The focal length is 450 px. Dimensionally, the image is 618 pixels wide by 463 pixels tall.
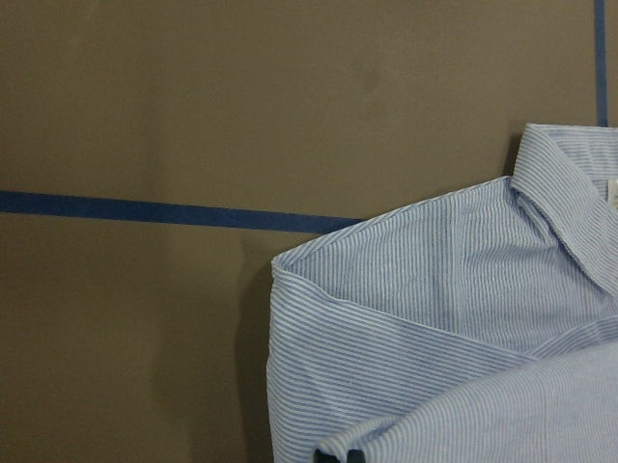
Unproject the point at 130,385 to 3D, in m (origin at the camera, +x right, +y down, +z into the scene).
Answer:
(-0.085, 0.072, 0.213)

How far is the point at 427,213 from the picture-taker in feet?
0.859

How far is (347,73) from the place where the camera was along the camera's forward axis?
9.98 inches

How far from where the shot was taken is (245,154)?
234 millimetres

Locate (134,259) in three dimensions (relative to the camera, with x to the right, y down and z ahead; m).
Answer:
(-0.084, 0.012, 0.217)

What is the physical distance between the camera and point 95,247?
0.212m

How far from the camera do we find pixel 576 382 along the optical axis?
261 millimetres

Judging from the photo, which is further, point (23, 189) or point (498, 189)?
point (498, 189)

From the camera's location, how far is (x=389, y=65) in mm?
261

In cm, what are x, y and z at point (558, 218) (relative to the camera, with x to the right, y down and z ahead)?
(15.7, -1.0, 28.4)

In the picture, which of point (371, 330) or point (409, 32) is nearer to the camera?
point (371, 330)

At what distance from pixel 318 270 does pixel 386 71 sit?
12.2 cm

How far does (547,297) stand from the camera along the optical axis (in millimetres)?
283

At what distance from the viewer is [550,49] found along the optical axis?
0.969 ft

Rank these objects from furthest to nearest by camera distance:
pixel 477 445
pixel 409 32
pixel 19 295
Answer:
pixel 409 32 > pixel 477 445 > pixel 19 295

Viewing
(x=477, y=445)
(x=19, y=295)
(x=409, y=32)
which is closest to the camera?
(x=19, y=295)

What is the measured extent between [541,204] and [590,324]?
0.087m

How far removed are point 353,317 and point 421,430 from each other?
6.1 centimetres

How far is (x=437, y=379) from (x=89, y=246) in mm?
197

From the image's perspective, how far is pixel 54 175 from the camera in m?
0.209

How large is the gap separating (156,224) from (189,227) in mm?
16

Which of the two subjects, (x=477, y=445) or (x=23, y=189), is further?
(x=477, y=445)

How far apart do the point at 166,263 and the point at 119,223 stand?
0.096 ft
